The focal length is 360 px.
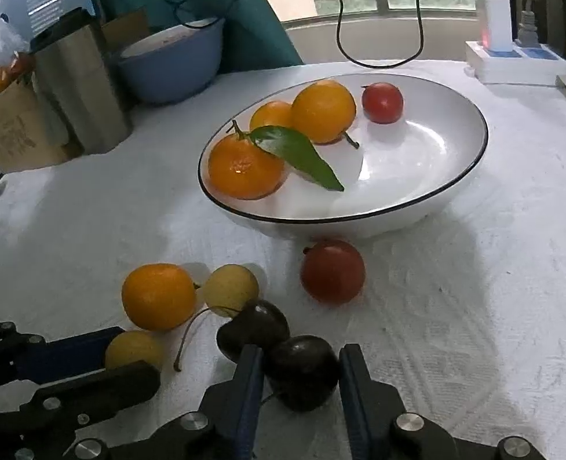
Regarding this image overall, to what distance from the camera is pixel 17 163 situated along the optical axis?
0.441 meters

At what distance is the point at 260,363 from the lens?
0.355 ft

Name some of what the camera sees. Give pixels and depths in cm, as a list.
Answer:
- red fruit [332,272]: 14.0 cm
- green leaf [298,159]: 18.5 cm
- dark plum [305,372]: 10.7 cm
- yellow fruit [133,350]: 13.7 cm

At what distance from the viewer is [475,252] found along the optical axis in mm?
149

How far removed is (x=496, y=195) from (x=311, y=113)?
0.122 meters

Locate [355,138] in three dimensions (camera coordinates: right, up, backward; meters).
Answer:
(0.050, 0.063, -0.237)

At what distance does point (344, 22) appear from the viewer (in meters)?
1.586

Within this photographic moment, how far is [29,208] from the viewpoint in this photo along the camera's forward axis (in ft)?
1.103

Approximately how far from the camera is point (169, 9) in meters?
0.478

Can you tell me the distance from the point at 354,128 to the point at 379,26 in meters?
1.635

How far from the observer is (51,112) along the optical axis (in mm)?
332

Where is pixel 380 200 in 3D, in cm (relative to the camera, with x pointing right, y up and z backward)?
(5.2, 1.6, -18.5)

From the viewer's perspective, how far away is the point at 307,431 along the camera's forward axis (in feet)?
0.375

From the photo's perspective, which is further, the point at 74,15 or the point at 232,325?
the point at 74,15

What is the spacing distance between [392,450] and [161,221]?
8.22 inches

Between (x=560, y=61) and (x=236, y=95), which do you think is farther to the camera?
(x=236, y=95)

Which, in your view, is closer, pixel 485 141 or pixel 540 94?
pixel 485 141

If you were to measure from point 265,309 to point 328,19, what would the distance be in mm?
1932
